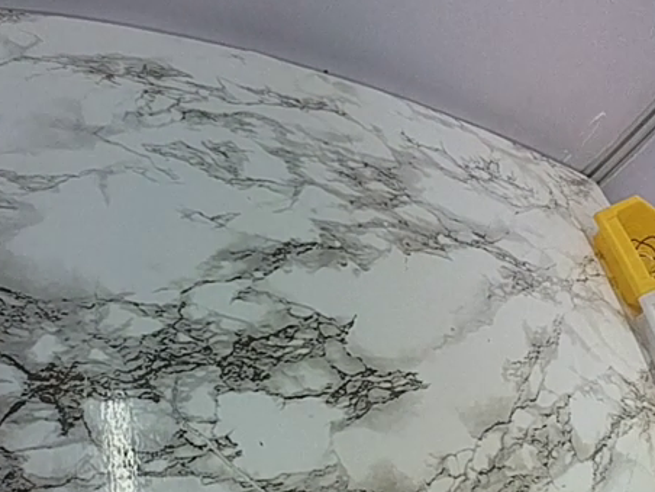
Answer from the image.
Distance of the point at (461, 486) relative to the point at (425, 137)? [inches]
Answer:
Around 13.3 inches
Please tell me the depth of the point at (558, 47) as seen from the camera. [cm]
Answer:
Around 54.2 centimeters
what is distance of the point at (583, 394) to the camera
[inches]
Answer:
Around 13.6 inches
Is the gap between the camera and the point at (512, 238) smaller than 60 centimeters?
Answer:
Yes
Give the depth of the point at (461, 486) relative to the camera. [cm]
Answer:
Around 23.6 centimeters
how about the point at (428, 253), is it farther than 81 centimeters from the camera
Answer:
No
